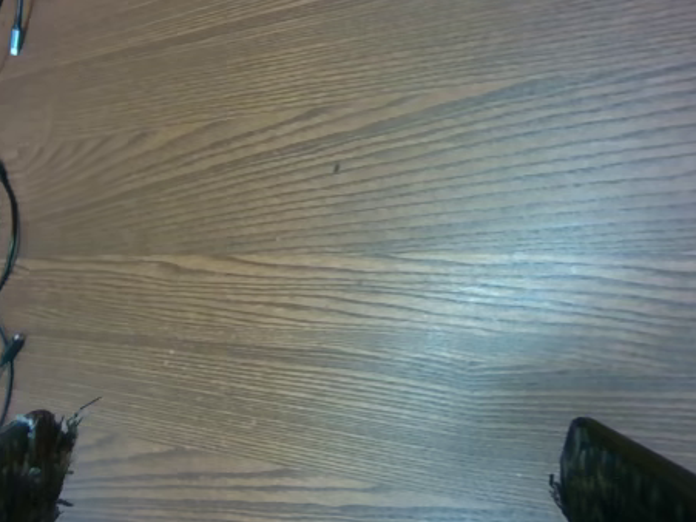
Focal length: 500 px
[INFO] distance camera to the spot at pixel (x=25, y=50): 54.7 cm
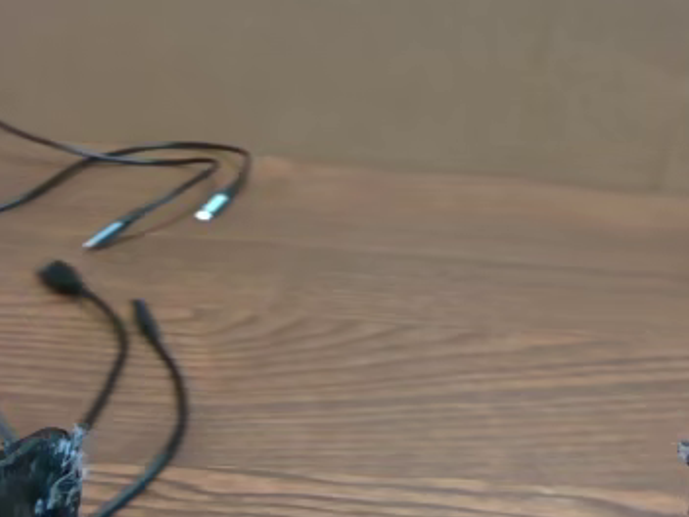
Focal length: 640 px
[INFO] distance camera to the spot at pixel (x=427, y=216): 54.1 cm
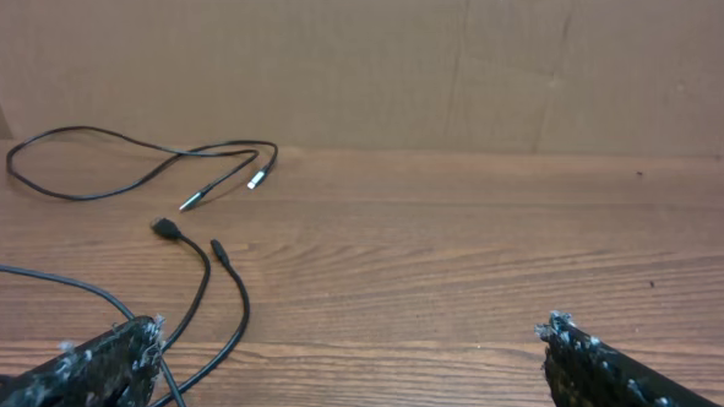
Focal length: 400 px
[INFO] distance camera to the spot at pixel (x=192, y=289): 34.1 cm
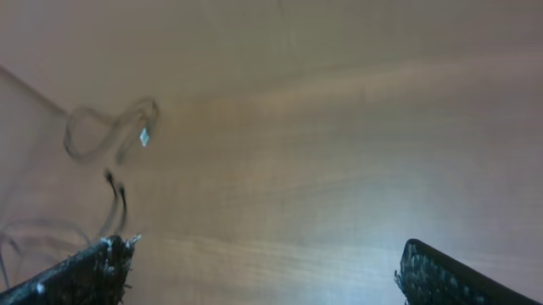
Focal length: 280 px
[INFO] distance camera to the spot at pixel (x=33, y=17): 60.3 cm
